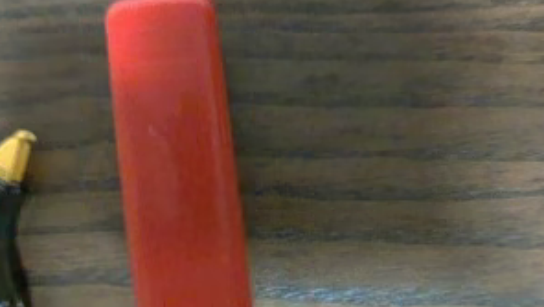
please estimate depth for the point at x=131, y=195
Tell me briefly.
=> Approximately 10.2 centimetres.
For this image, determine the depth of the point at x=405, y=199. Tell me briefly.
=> 14.3 centimetres, roughly.
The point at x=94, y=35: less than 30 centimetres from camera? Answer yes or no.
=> Yes
